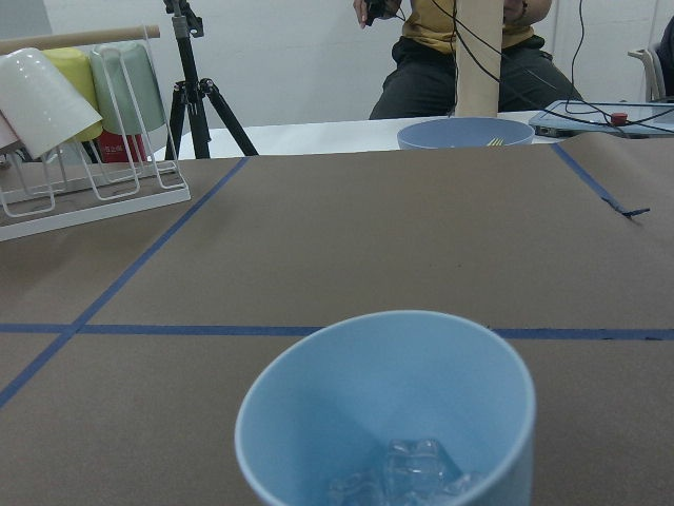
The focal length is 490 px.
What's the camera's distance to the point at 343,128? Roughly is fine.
124 centimetres
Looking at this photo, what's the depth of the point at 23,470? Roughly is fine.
23 centimetres
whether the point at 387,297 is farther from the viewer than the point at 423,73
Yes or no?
no
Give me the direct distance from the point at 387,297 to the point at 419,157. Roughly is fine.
33 centimetres
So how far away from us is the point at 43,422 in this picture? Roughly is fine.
25 centimetres
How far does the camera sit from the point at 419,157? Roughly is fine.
61 centimetres
